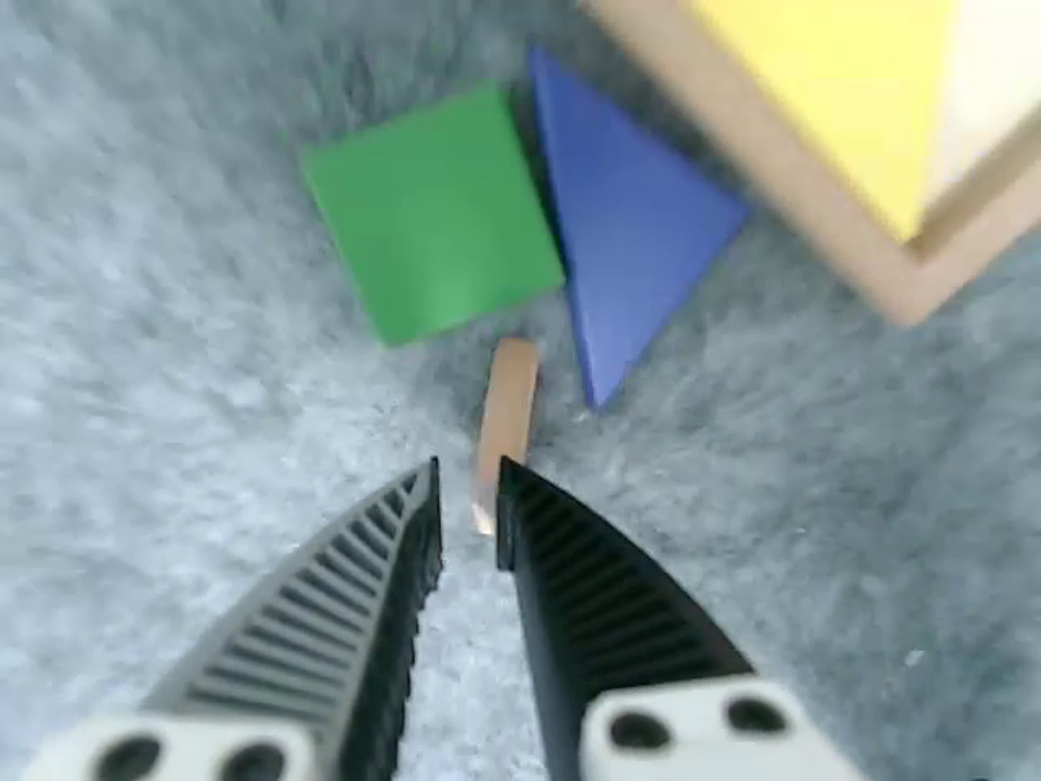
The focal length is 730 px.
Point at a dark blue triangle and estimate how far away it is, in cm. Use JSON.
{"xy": [644, 223], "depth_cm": 13.0}
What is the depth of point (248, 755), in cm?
7.0
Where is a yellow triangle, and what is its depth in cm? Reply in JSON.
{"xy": [854, 69], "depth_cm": 12.0}
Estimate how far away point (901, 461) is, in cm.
16.5
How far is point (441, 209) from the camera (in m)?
0.126
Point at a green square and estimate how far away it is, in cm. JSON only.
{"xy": [428, 199], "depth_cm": 12.5}
